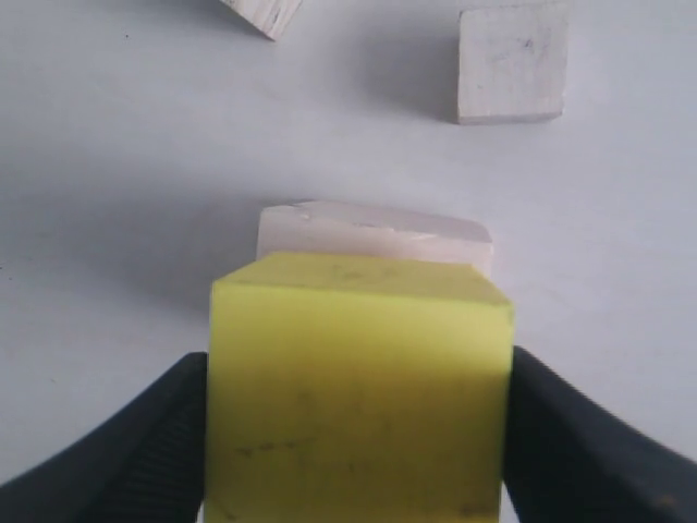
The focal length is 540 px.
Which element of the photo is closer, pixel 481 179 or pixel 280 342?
pixel 280 342

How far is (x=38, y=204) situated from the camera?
0.307 metres

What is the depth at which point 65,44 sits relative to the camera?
0.293 m

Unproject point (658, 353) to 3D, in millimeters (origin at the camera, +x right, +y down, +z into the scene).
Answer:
(138, 50, 239)

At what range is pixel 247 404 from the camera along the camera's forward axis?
0.100m

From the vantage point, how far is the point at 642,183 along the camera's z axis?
0.768 ft

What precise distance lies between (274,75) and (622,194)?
0.560 feet

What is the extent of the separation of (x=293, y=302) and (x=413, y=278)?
0.035 metres

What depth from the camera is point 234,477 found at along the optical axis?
0.100 m

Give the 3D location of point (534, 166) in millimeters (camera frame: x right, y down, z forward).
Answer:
(85, -34, 243)

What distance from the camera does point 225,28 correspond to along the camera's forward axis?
0.889ft

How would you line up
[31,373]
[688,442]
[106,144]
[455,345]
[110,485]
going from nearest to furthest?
[110,485] → [455,345] → [688,442] → [106,144] → [31,373]

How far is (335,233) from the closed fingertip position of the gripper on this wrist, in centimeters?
7.5

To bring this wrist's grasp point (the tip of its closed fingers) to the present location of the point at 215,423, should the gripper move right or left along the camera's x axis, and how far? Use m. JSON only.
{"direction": "left", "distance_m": 0.026}

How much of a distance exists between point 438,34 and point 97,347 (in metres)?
0.248

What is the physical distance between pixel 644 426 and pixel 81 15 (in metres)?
0.346

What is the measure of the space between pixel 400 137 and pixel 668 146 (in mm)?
114

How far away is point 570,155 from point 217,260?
0.180 m

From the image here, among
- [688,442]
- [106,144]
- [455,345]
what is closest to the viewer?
[455,345]

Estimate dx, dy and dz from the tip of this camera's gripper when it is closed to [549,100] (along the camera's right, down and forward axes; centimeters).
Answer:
(7.4, -8.6, 8.3)

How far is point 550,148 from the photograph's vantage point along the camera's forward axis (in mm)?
241

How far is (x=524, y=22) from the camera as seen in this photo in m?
0.202

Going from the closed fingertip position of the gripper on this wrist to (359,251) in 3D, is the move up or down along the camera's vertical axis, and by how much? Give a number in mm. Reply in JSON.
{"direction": "up", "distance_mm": 30}

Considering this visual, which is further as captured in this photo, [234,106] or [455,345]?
[234,106]

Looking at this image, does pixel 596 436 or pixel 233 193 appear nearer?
pixel 596 436

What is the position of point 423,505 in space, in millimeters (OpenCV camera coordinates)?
(9, 31, 63)

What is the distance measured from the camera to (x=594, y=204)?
239 millimetres
